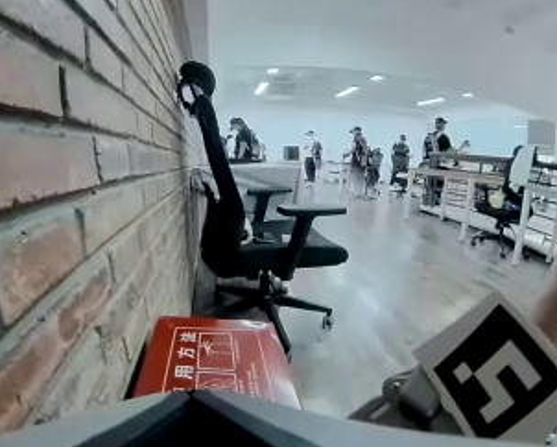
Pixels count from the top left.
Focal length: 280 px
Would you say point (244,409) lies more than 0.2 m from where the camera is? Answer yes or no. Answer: No.
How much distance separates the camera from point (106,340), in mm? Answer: 231
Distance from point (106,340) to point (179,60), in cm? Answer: 135.3
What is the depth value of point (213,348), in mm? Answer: 357
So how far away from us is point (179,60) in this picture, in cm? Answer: 119.2
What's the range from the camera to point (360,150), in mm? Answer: 5509
